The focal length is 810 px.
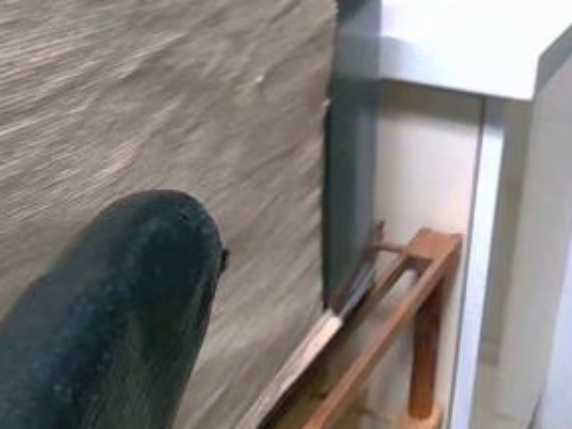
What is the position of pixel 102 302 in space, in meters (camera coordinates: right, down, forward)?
(-0.016, 0.007, 0.073)

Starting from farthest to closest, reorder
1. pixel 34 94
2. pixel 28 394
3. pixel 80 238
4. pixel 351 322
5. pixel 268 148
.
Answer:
pixel 351 322 > pixel 268 148 > pixel 34 94 > pixel 80 238 > pixel 28 394

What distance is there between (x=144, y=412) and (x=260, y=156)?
281mm

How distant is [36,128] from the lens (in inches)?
9.70

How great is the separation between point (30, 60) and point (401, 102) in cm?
40.2

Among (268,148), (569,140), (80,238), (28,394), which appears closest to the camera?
(28,394)

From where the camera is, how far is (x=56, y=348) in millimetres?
67

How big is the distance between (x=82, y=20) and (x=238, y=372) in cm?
18.8

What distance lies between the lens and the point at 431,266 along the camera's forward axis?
23.53 inches

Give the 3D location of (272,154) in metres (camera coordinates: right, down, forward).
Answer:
(-0.007, -0.027, 0.371)

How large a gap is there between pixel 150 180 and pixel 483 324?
0.444 metres

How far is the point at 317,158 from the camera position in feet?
1.359

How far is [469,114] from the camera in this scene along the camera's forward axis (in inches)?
23.37

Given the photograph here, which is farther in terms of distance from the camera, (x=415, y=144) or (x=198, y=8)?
(x=415, y=144)

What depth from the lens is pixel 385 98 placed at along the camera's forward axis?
60.8 cm

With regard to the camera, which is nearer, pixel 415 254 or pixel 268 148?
pixel 268 148

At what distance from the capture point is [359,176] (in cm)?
48.5

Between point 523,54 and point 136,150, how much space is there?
0.345 metres

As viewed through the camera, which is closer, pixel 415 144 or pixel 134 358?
pixel 134 358

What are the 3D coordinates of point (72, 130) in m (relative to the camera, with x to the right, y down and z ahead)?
(-0.065, -0.026, 0.258)

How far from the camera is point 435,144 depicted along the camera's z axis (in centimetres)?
61.4

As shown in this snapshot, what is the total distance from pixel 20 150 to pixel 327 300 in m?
0.250

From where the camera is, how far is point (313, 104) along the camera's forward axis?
15.67 inches
